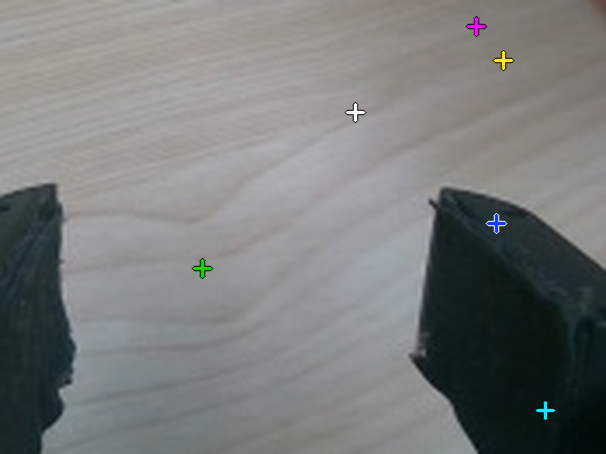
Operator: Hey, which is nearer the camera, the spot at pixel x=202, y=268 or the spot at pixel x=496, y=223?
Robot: The spot at pixel x=496, y=223.
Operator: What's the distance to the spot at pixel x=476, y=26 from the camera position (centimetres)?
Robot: 21.4 cm.
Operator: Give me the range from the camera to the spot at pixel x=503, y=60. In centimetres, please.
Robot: 20.9 cm.
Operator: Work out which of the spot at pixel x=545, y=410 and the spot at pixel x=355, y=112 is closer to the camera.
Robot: The spot at pixel x=545, y=410.
